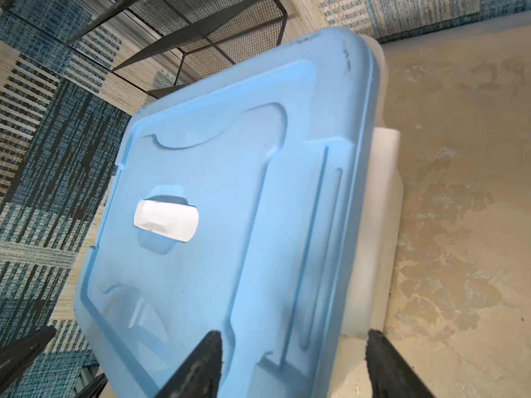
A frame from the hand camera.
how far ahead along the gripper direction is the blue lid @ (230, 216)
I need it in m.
0.077 m or so.
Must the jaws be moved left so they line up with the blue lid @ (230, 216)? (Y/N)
Y
